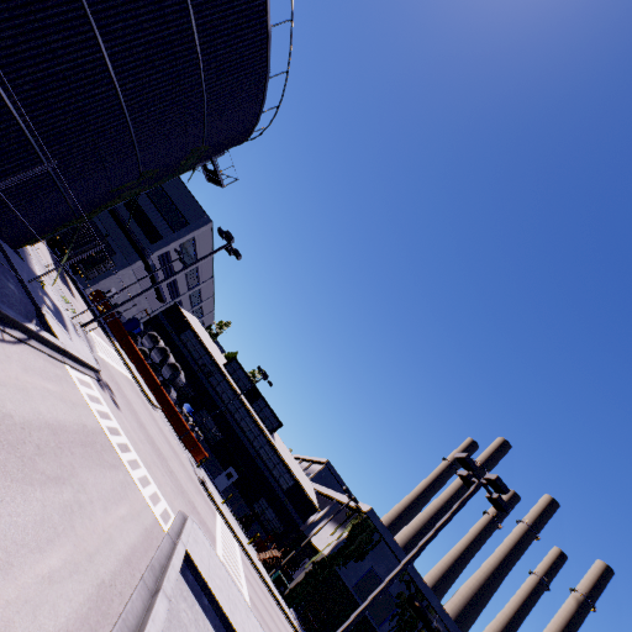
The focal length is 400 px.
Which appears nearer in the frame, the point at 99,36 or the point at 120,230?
the point at 99,36

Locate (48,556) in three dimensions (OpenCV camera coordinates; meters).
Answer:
(-3.85, 3.43, 5.56)

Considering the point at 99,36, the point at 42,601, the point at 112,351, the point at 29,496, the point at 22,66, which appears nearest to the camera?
the point at 42,601

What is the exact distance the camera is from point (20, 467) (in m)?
6.24

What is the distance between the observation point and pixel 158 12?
11448mm

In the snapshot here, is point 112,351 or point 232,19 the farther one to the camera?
point 112,351

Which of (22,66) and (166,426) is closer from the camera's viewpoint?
(22,66)

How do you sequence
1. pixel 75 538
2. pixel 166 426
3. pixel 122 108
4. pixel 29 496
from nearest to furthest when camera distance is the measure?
pixel 29 496, pixel 75 538, pixel 122 108, pixel 166 426

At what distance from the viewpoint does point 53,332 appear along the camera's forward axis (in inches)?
523

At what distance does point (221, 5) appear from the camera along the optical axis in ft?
41.1

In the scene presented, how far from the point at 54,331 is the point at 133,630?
1037cm

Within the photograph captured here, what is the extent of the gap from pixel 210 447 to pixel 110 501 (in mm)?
38150

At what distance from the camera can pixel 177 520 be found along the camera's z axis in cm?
1477

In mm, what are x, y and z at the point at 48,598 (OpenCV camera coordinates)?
(-3459, 3614, 5014)

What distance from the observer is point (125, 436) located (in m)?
15.4

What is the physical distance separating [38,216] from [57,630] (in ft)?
47.2

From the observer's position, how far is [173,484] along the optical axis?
19.3 meters

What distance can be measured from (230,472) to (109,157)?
4097 cm

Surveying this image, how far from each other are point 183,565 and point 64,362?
7823 millimetres

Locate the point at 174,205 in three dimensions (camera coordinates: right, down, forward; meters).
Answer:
(-16.09, -12.48, 42.80)

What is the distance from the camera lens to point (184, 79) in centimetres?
1343

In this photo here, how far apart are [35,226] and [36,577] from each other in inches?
563

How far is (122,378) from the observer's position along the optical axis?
26.0 m
